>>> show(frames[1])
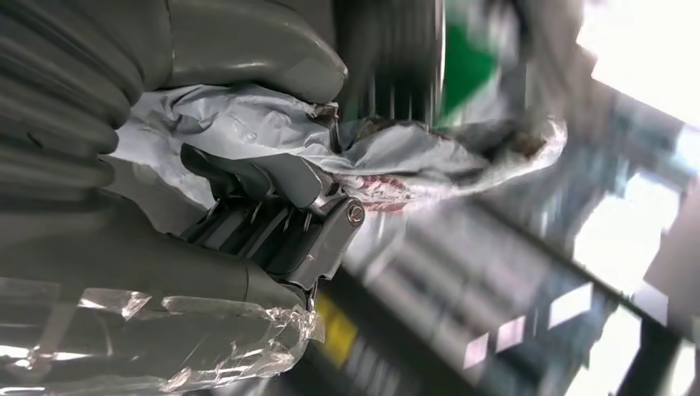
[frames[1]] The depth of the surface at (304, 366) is 39.6 cm.
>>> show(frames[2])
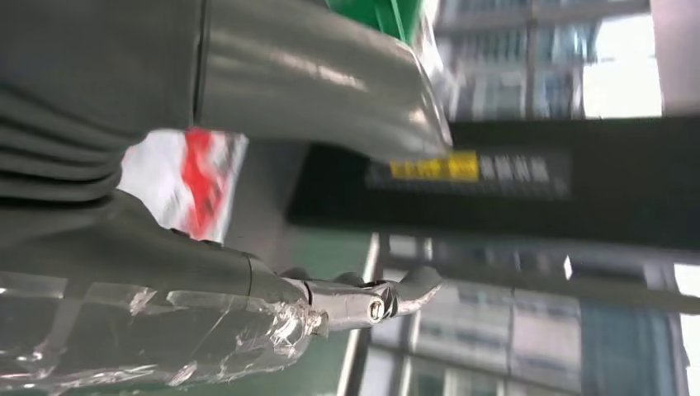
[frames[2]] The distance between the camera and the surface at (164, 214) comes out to 29.0 cm.
